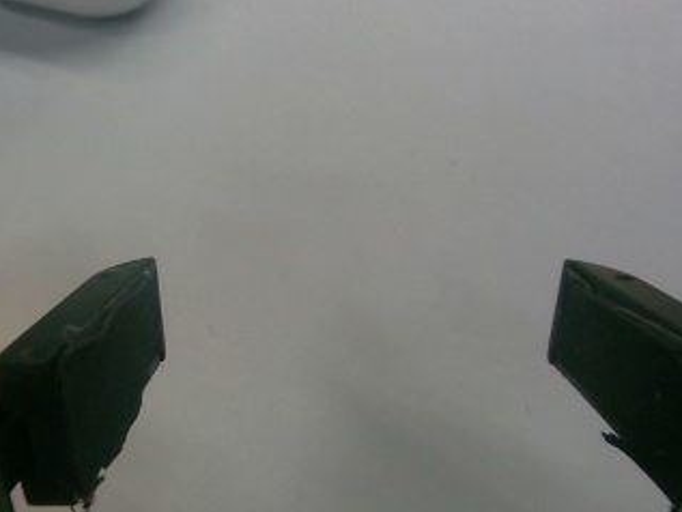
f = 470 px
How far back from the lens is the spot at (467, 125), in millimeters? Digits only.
220

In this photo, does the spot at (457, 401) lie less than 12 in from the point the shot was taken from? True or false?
True

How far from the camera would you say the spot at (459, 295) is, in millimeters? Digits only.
170

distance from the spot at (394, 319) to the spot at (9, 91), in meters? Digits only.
0.209

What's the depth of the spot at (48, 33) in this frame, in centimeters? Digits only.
23.8

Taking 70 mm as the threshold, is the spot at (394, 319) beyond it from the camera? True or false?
True

